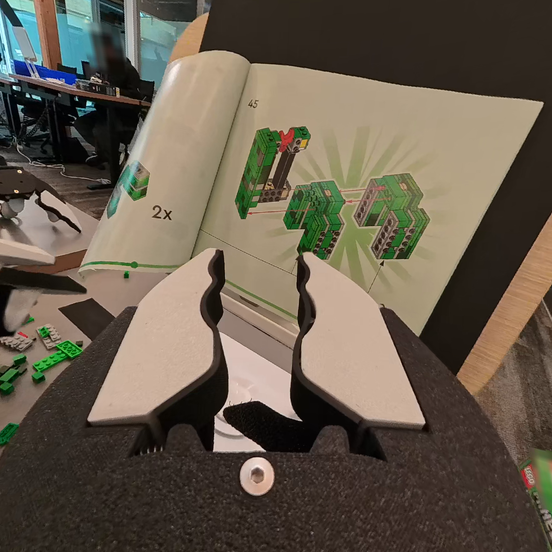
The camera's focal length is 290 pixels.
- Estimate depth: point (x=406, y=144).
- Point (x=406, y=144) sits about 7.5 inches away.
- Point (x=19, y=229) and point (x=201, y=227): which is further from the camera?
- The farther one is point (x=19, y=229).
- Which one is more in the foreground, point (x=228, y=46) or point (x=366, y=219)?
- Point (x=366, y=219) is in front.
